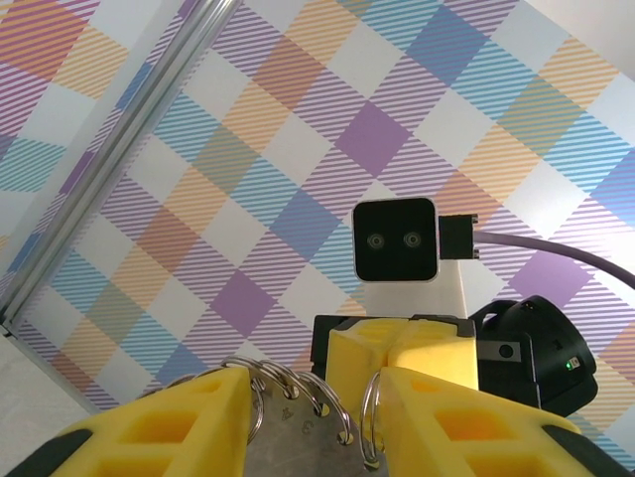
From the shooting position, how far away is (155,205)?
0.688m

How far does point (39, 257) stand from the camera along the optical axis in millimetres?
698

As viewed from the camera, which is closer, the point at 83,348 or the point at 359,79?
the point at 359,79

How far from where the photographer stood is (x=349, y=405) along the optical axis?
0.118m

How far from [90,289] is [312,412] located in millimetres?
732

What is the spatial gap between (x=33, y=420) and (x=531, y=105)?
0.884 m

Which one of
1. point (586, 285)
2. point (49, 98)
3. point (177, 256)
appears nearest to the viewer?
point (49, 98)

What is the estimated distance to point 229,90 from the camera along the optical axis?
25.59 inches

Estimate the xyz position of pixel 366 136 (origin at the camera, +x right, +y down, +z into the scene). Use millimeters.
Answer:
(87, -164, 621)

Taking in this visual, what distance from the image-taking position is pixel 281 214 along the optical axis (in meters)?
0.656

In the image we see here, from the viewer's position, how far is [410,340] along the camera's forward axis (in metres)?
0.123

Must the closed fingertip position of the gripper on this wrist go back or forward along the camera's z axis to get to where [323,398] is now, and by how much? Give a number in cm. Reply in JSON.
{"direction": "forward", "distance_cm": 2.5}

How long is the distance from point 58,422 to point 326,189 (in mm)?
561

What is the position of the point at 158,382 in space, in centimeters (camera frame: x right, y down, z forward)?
(-28.4, 26.2, 71.5)

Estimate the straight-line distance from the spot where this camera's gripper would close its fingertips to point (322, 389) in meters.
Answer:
0.028

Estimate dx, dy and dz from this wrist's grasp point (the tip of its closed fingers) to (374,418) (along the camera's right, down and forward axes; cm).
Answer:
(1.7, 1.6, 1.9)

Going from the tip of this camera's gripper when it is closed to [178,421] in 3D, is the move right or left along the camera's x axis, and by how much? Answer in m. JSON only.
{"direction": "left", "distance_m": 0.025}

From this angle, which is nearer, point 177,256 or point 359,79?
point 359,79

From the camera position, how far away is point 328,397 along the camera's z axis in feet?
0.386

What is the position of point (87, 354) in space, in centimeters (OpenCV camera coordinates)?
(-42.5, 21.7, 73.2)

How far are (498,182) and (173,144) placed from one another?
1.768 feet

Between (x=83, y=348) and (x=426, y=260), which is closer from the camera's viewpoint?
(x=426, y=260)

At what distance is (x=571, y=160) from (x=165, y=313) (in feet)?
2.335

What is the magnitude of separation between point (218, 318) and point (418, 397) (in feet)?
2.136

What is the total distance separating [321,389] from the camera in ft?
0.389

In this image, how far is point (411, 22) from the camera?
594 millimetres

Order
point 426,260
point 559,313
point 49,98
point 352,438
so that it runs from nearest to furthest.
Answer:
point 352,438, point 426,260, point 559,313, point 49,98
